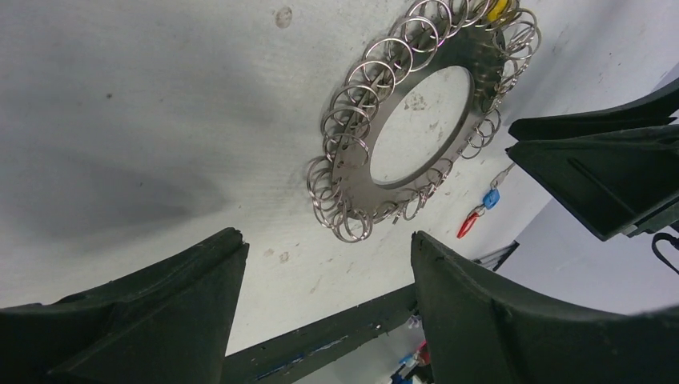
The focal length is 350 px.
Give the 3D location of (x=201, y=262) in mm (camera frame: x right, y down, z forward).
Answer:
(-41, 20, 103)

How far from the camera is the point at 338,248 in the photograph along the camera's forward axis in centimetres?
25.9

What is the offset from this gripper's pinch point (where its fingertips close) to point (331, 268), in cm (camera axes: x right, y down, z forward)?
(0.1, 4.0, 12.6)

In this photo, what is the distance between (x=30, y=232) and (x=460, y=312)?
13.6 cm

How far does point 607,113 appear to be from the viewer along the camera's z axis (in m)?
0.255

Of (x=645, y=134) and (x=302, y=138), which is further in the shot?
(x=645, y=134)

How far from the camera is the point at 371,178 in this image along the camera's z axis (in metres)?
0.217

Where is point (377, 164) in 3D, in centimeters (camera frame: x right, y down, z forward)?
(2.5, -2.0, 21.5)

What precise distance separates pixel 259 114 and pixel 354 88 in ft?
0.157

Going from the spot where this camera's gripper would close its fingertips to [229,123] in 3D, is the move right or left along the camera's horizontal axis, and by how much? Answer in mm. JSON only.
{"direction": "left", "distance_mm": 36}

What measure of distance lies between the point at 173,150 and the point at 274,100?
4.2 cm

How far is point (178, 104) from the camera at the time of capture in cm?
11.5

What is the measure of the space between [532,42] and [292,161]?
0.188 m

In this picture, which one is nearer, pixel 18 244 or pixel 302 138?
pixel 18 244

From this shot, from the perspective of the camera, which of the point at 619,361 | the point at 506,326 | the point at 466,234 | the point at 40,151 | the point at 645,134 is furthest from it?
the point at 466,234

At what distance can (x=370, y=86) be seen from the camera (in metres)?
0.156

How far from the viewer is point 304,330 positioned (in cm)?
33.4

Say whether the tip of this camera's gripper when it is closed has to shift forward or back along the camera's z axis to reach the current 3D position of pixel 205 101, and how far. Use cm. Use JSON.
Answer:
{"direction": "back", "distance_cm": 2.9}

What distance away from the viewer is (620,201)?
0.216 meters

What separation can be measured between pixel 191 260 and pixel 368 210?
0.493 ft

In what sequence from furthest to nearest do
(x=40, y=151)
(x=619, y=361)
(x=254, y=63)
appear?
1. (x=254, y=63)
2. (x=40, y=151)
3. (x=619, y=361)

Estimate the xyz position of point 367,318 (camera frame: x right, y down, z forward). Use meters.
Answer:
(0.038, 0.153, 0.436)

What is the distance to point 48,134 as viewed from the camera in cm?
9.8

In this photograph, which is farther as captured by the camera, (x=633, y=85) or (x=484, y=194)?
(x=633, y=85)

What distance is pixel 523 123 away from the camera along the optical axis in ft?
0.935

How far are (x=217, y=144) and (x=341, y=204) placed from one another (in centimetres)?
9.6

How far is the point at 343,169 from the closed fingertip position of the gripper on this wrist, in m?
0.051
